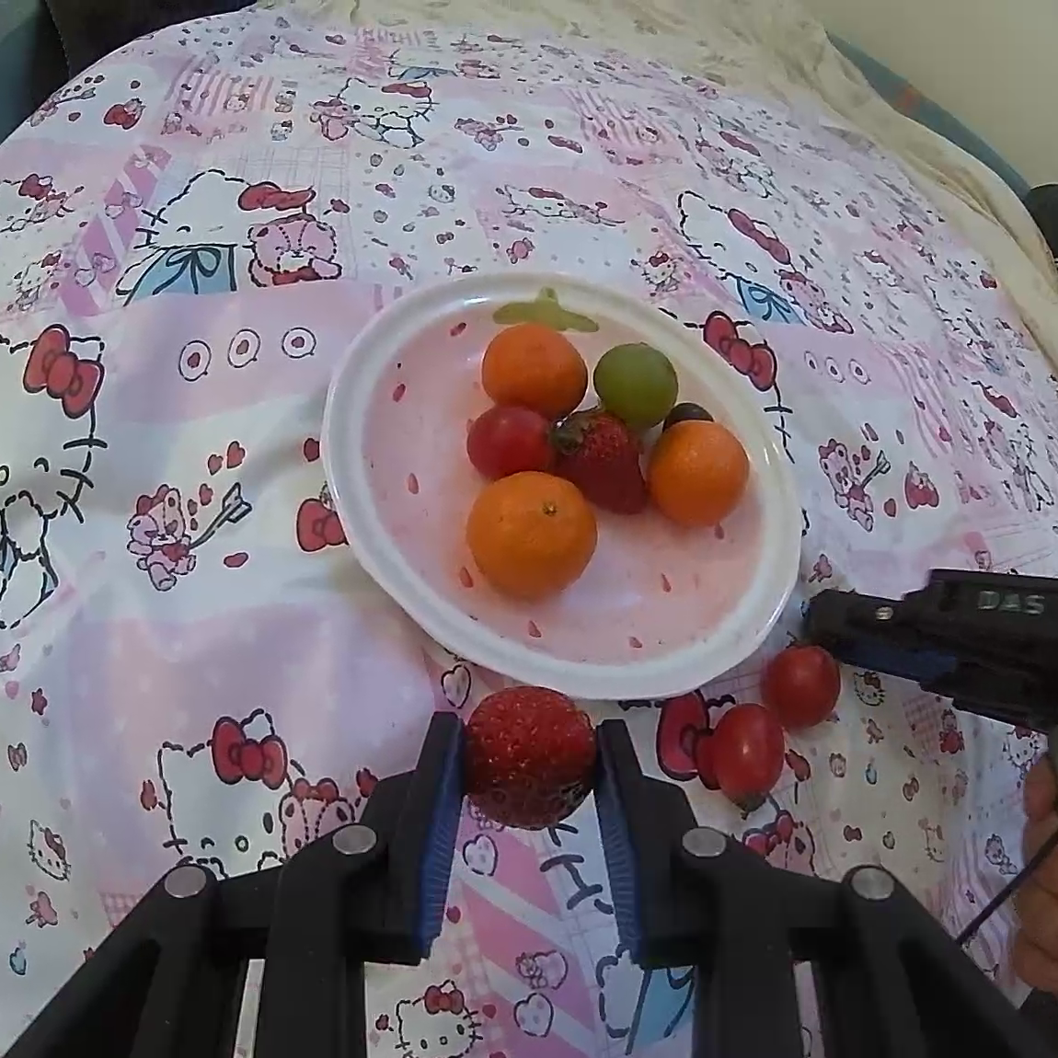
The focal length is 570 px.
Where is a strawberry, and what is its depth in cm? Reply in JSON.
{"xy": [530, 757], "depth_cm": 11.1}
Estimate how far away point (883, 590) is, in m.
0.243
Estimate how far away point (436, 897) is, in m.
0.075
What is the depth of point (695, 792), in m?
0.188
